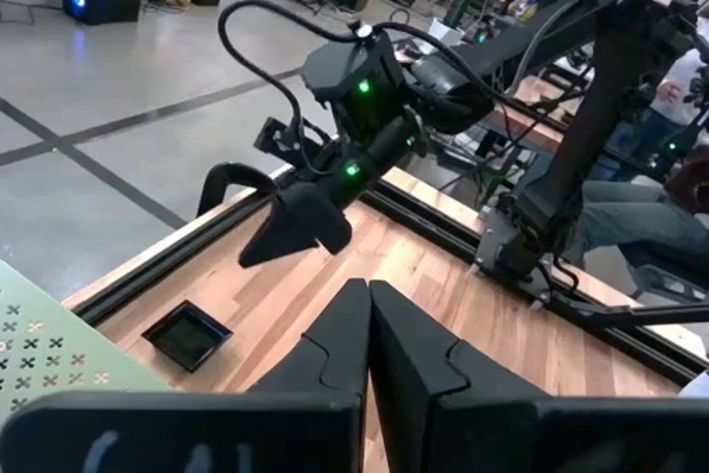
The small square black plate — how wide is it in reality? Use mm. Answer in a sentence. Width-wise, the small square black plate comes in at 58 millimetres.
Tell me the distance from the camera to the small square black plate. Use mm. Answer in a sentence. The small square black plate appears at a camera distance of 439 millimetres.
